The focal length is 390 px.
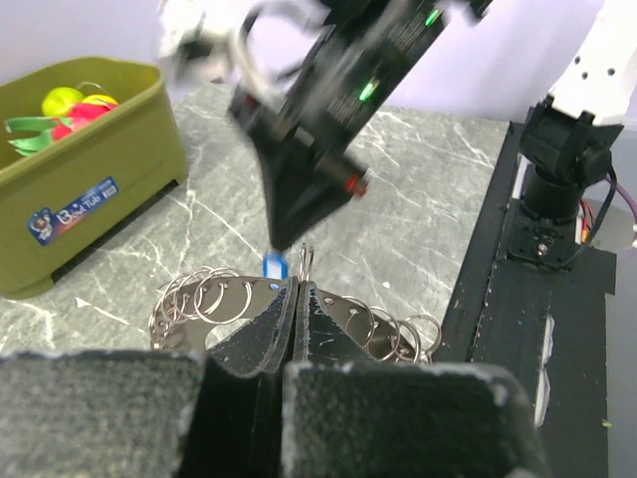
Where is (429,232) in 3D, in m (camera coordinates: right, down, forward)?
(0.148, -0.012, 0.515)

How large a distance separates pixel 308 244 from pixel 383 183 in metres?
0.164

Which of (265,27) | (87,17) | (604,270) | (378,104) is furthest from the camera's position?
(265,27)

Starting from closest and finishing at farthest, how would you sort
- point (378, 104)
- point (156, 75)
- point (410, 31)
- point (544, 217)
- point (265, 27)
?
point (410, 31) → point (378, 104) → point (544, 217) → point (156, 75) → point (265, 27)

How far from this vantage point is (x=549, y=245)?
0.462 metres

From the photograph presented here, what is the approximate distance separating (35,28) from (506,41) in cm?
77.1

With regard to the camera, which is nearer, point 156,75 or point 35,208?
point 35,208

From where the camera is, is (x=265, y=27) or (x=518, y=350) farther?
(x=265, y=27)

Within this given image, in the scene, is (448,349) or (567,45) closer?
(448,349)

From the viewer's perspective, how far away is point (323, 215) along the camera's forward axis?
310mm

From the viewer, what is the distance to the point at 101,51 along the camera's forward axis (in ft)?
2.362

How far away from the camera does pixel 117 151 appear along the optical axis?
0.519m

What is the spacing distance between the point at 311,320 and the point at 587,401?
36.4 cm

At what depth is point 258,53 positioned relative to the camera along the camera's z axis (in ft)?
2.903

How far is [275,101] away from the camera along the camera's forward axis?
0.771 ft

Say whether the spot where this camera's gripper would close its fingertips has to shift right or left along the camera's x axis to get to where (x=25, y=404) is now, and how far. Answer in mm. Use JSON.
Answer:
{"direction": "left", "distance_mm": 18}

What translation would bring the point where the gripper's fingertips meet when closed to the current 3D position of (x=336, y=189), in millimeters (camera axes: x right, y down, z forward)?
(21, -56, 142)

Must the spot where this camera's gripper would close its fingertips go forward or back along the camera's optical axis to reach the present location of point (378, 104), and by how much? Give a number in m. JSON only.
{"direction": "forward", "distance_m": 0.110}

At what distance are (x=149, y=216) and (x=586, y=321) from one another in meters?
0.588

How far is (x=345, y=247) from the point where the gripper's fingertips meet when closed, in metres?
0.365

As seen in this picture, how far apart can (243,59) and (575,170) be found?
0.376 m

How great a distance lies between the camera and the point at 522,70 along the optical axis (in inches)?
26.23

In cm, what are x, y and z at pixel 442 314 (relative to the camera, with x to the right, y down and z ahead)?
(13.7, 8.0, 42.6)

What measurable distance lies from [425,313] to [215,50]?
334mm

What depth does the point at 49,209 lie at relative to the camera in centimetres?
46.8

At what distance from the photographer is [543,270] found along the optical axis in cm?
44.7

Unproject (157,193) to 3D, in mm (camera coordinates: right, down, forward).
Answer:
(-264, -79, 642)
